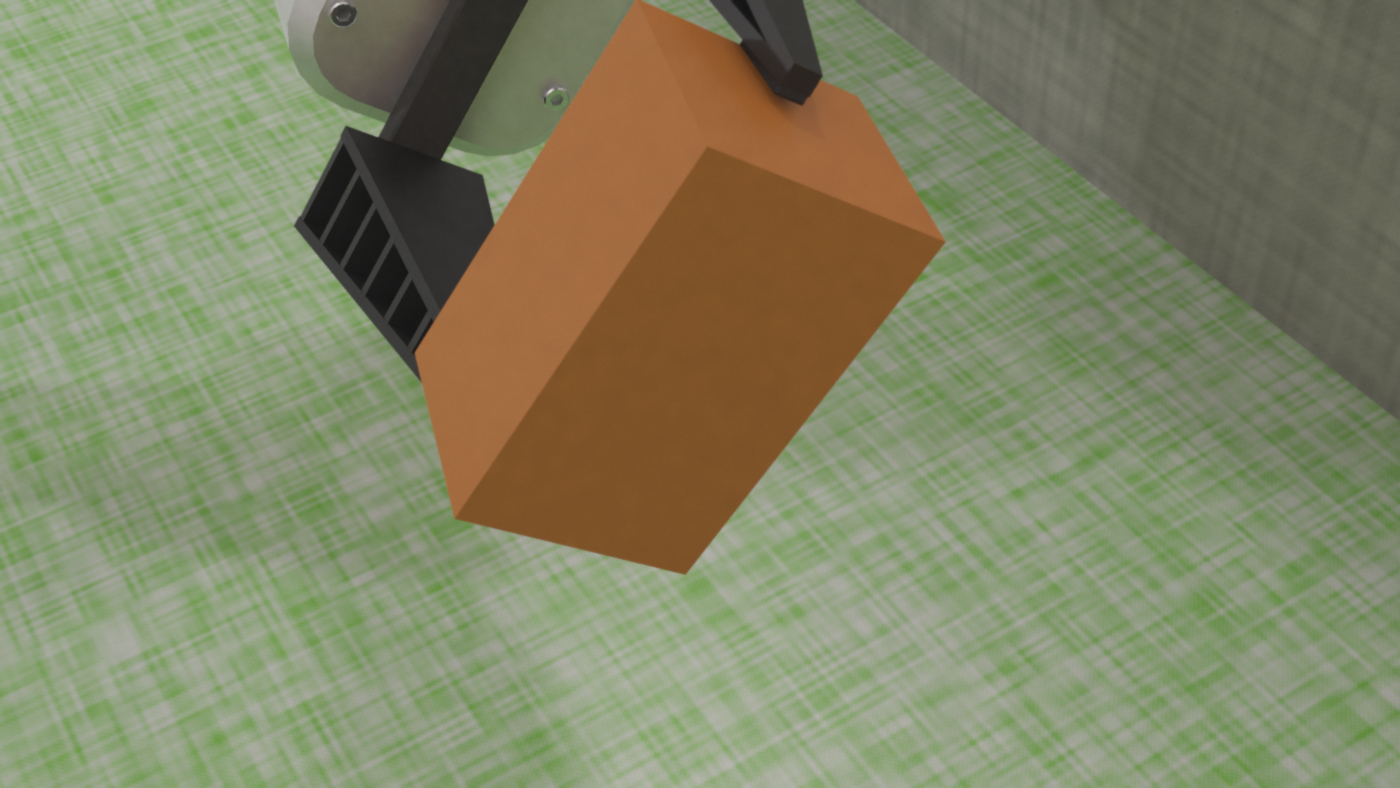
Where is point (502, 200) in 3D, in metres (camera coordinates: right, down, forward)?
(-0.064, -0.063, 0.592)

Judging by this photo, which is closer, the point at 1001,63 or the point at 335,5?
the point at 335,5

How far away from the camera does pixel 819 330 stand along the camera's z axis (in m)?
0.238

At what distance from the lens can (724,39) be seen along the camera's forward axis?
24.5 centimetres

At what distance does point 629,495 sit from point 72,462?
1.027ft

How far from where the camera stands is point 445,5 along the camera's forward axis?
329mm

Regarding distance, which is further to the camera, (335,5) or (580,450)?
(335,5)

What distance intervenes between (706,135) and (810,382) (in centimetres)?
4.3

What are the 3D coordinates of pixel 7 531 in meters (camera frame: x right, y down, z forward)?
(-0.189, 0.038, 0.495)

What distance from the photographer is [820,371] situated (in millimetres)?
243

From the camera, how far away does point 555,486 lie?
0.801 ft

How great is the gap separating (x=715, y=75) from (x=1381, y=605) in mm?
302

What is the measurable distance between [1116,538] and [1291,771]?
0.259ft

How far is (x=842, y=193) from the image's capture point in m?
0.226

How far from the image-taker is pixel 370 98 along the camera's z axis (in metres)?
0.336

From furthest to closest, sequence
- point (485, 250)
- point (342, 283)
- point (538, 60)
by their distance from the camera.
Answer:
point (538, 60) > point (342, 283) > point (485, 250)

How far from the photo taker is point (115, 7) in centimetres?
68.3

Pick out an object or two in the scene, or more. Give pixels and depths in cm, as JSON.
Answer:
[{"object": "block", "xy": [666, 298], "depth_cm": 22.7}]
